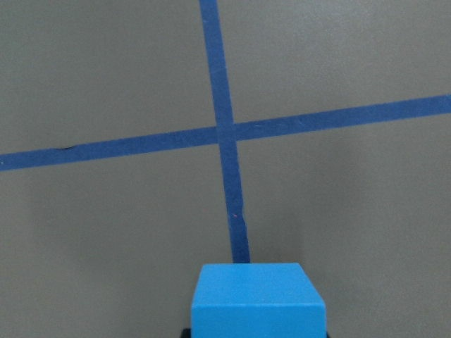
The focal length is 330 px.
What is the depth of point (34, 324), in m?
0.193
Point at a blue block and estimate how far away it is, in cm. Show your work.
Location: (243, 301)
Endpoints: (193, 300), (322, 300)
Size in pixels = 322 - 193 = 129 px
Real size ≈ 4.6 cm
Depth = focal length × real size / size in pixels = 330 × 4.6 / 129 = 11.8 cm
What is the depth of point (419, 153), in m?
0.175
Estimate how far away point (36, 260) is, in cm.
19.3
